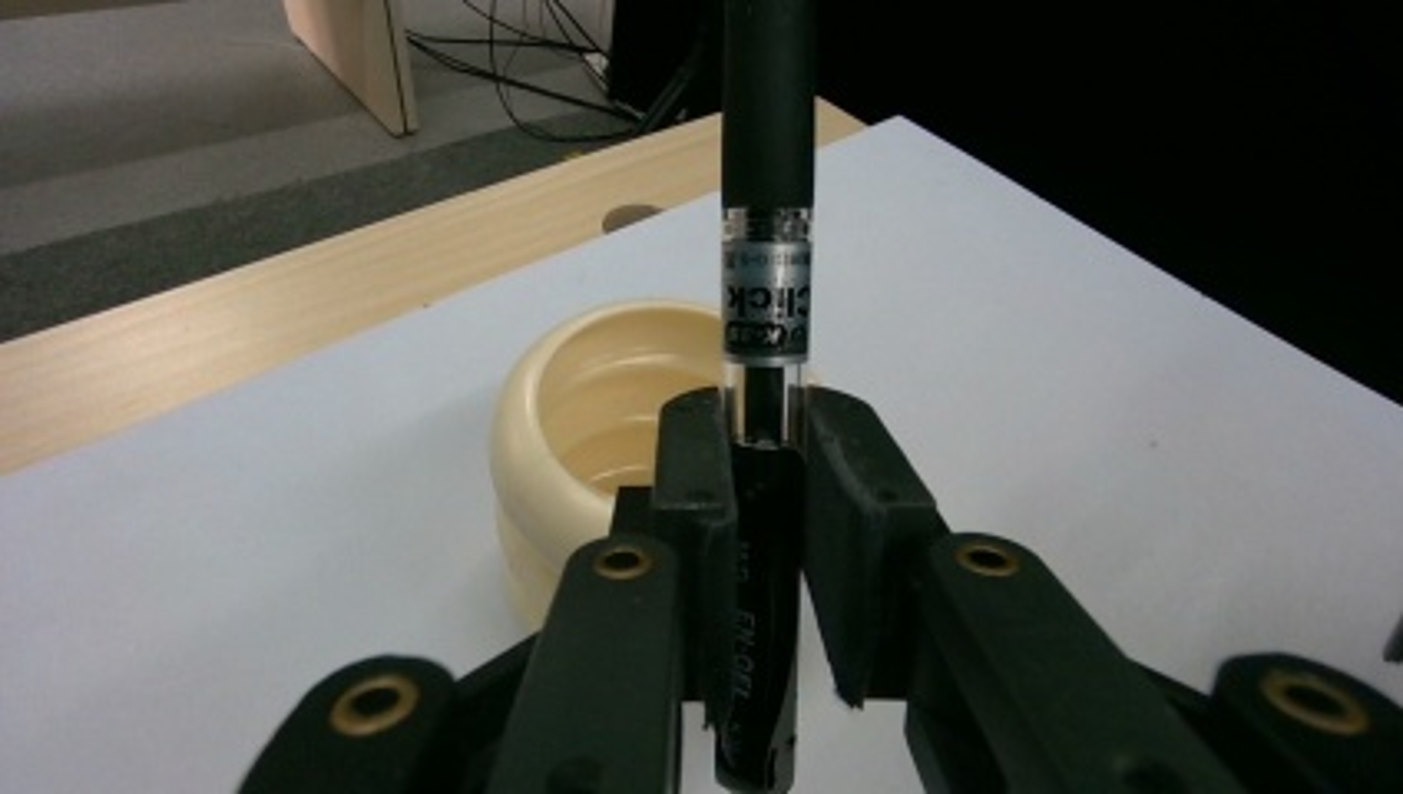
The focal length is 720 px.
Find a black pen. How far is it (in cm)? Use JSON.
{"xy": [766, 94], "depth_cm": 9.2}
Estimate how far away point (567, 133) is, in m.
1.749
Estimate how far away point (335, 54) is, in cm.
168.7
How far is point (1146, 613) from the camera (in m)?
0.295
